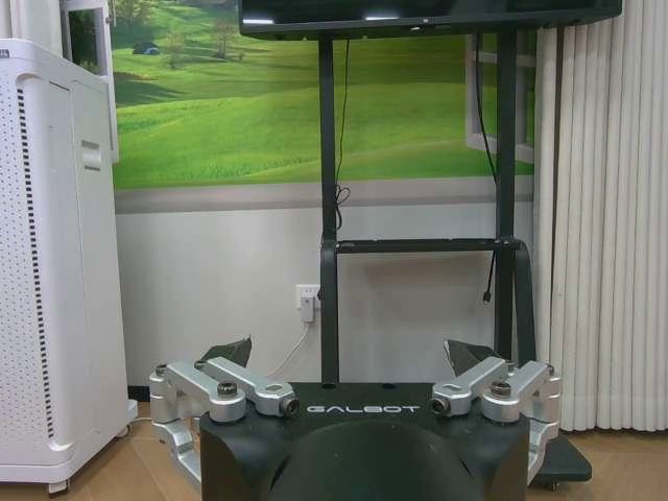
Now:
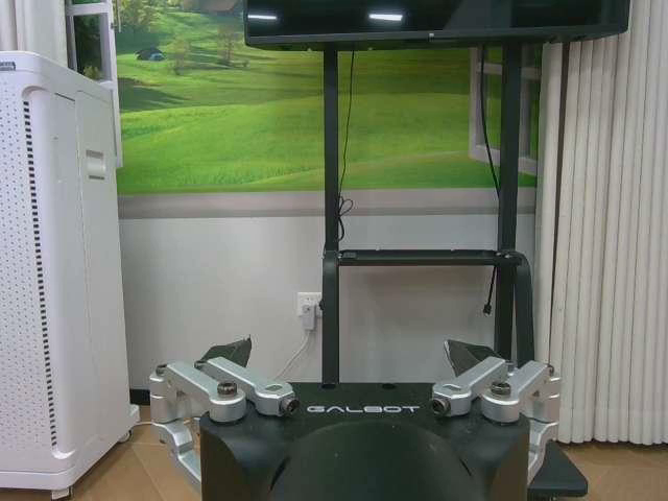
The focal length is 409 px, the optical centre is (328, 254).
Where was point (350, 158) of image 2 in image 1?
[346, 148]
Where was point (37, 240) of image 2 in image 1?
[32, 230]
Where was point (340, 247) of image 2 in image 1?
[338, 237]
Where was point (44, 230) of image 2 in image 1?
[39, 220]
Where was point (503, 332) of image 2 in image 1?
[503, 319]
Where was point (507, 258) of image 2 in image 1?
[506, 244]
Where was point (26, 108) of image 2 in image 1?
[20, 95]
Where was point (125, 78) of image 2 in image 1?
[121, 73]
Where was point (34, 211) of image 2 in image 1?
[29, 200]
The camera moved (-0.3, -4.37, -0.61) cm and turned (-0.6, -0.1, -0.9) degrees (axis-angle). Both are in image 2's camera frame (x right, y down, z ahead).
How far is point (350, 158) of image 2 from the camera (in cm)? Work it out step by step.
Same point in image 1: (346, 148)
Lens distortion: small
Corrected for the turn = (346, 148) rotated by (0.6, 0.1, 0.9) degrees = (348, 144)
Parallax in y = 144 − 158 = -14 px
Pixels from centre = 144 − 254 = -110 px
Depth = (focal length × move down − pixels from centre × move ahead) / parallax = (409 × (-4.37) − (-110) × (-0.61)) / (-14) = (-1787.33 − 67.1) / (-14) = -1854.43 / (-14) = 132.5 cm
